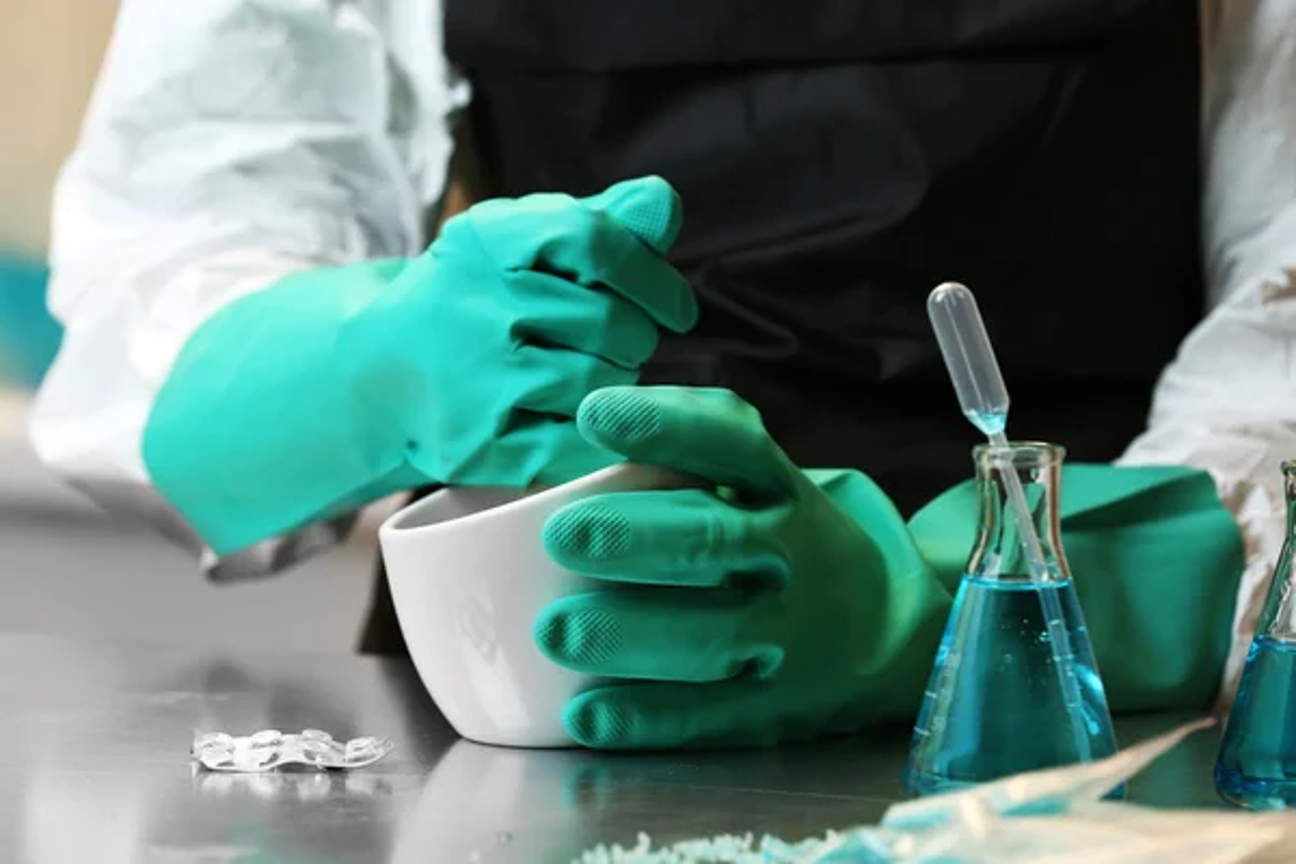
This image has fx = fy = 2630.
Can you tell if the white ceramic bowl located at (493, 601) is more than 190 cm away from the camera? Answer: No
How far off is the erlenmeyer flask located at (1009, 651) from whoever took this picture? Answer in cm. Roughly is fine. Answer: 82 cm
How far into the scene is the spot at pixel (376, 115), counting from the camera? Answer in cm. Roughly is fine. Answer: 131 cm
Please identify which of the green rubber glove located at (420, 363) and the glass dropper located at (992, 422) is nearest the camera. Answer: The glass dropper
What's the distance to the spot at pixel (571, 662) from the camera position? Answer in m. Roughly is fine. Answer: 0.86 m
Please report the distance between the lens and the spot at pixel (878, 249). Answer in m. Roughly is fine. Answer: 1.21 m
